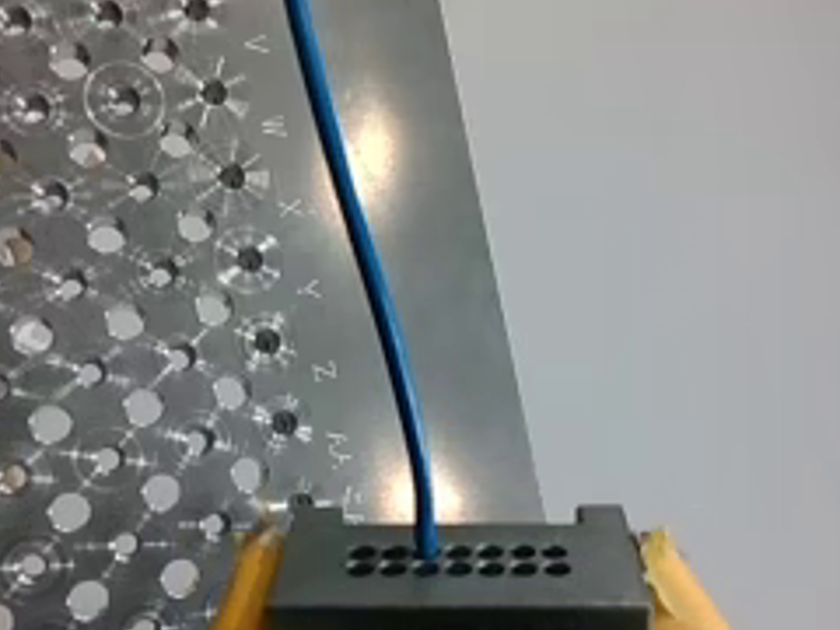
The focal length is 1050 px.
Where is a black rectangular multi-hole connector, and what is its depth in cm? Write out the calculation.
Position in the image: (526, 607)
Endpoints: (274, 593), (649, 593)
Size in the image = 649 − 274 = 375 px
Actual size ≈ 4.0 cm
Depth = focal length × actual size ÷ size in the image = 1050 × 4.0 ÷ 375 = 11.2 cm
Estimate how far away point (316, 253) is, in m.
0.256
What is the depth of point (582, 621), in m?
0.110
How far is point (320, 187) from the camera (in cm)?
25.8
